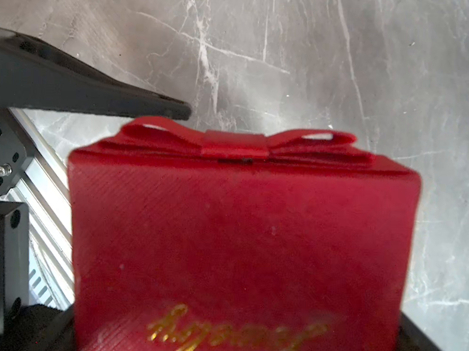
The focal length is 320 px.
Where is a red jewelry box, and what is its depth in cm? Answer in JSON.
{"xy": [242, 238], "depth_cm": 7.4}
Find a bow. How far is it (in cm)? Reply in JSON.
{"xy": [152, 135], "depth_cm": 7.7}
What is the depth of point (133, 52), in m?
0.27
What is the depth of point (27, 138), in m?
0.32
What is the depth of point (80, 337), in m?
0.08
